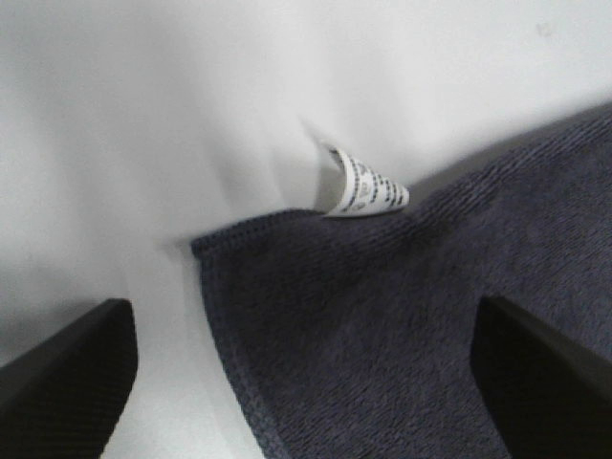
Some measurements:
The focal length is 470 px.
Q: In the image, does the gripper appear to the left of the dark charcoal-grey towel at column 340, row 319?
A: yes
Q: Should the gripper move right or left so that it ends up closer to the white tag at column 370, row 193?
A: right
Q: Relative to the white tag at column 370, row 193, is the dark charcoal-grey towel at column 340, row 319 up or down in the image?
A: down
